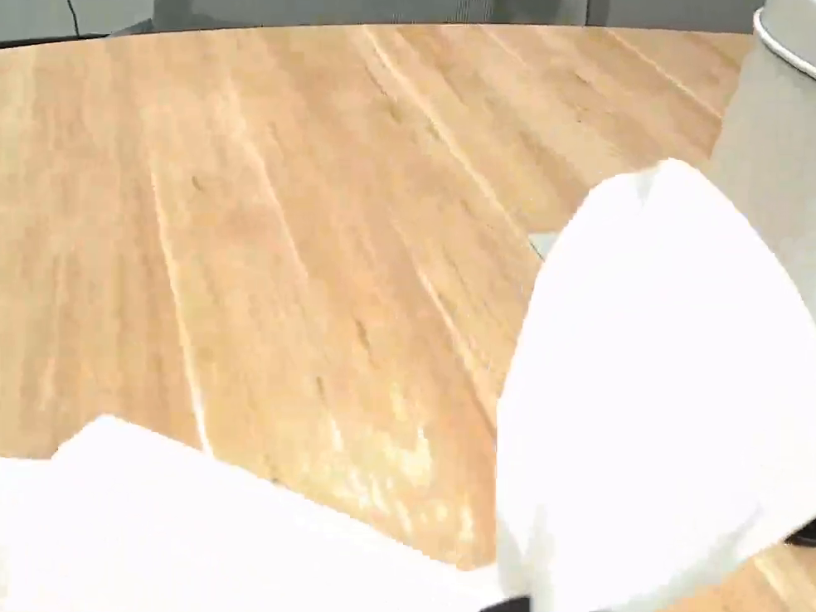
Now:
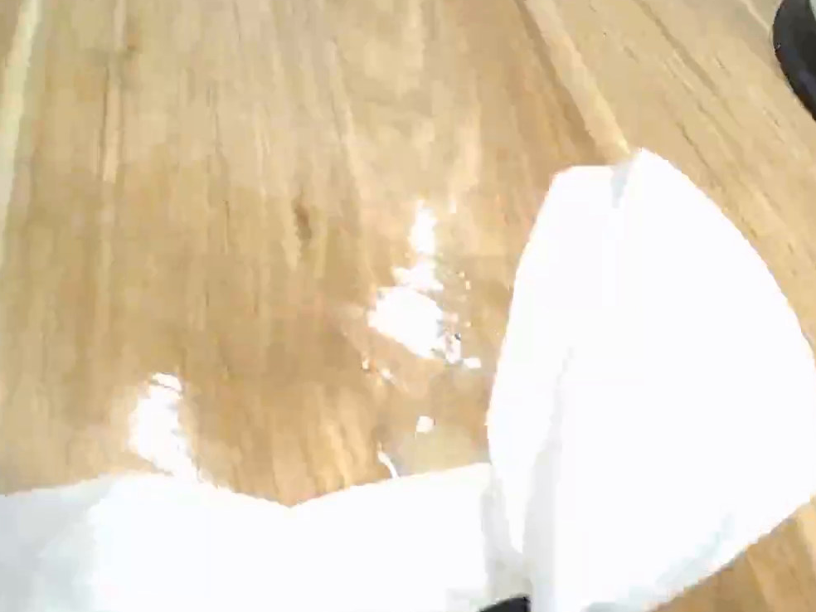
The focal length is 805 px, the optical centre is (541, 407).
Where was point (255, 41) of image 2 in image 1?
[341, 468]
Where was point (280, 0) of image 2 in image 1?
[347, 435]
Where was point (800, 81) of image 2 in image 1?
hidden
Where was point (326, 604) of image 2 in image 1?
out of view
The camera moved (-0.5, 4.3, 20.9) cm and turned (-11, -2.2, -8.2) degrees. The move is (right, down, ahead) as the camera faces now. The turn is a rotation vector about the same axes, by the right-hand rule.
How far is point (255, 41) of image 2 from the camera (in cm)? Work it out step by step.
Match in image 1: (341, 468)
Lens distortion: too large to triangulate
Estimated depth ~ 23.1 cm
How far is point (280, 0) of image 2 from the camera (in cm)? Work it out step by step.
Match in image 1: (347, 435)
Lens distortion: too large to triangulate
Estimated depth ~ 24.5 cm
